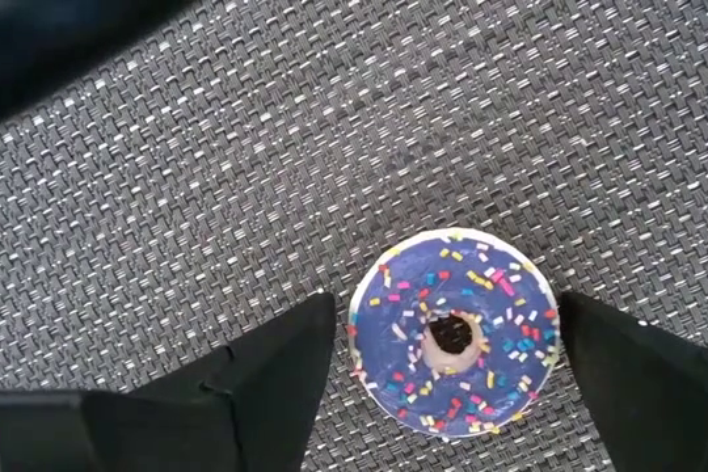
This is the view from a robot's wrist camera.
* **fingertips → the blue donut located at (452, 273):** 0.7 inches
